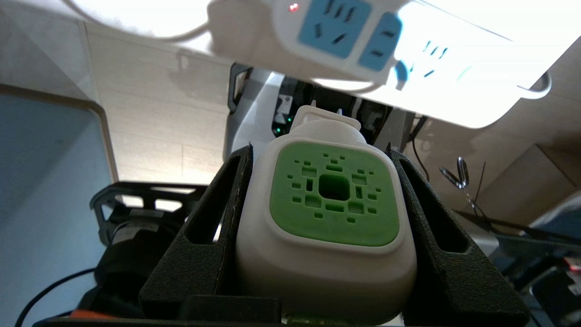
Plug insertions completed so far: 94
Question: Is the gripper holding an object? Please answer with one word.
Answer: Yes

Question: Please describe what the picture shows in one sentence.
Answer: A black gripper holds a white plug-like device with a green patterned face near a white power strip with blue socket panels, above a light-coloured floor with various equipment around it.

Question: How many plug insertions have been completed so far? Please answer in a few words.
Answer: 94 plug insertions.

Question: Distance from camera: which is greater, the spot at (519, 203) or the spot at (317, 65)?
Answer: The more distant is the spot at (519, 203).

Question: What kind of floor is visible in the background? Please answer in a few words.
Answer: A light-coloured tiled floor.

